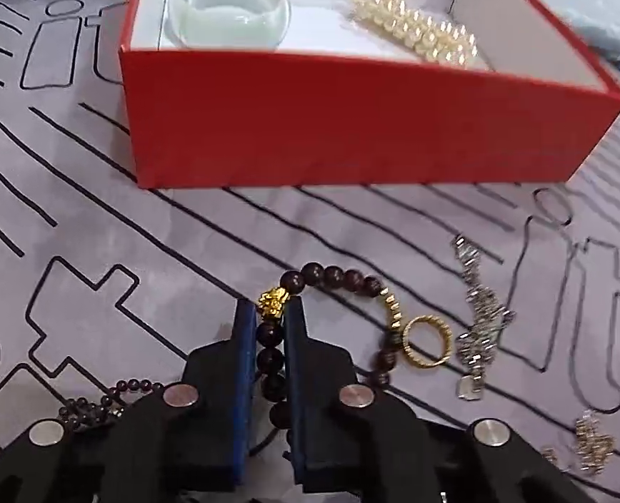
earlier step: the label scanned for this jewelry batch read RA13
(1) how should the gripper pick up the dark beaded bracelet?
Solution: pinch it gently and lift slowly so the string doesn't snap
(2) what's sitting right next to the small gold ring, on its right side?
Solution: a silver-colored chain
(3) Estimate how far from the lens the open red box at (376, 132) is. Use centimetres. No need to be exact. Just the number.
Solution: 16
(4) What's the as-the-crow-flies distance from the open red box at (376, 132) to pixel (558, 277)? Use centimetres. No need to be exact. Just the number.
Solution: 11
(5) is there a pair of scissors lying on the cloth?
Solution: no, no scissors there
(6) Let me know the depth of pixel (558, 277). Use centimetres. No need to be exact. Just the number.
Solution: 18
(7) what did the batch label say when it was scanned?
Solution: RA13
